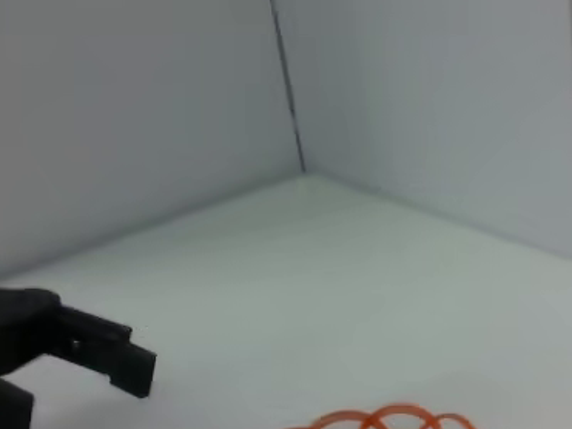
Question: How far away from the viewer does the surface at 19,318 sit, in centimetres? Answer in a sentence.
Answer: The surface at 19,318 lies at roughly 37.9 cm from the camera.

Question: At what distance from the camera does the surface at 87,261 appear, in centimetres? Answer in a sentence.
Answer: The distance between the lens and the surface at 87,261 is 85.8 cm.

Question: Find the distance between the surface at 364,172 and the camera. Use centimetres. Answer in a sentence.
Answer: Looking through the camera, the surface at 364,172 is about 87.1 cm away.

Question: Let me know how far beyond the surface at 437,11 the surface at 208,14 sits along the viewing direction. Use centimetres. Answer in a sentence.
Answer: Seen from the camera, the surface at 208,14 lies further off than the surface at 437,11 by about 19.8 cm.

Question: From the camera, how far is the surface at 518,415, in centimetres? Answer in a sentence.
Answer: In this image, the depth of the surface at 518,415 is roughly 49.8 cm.

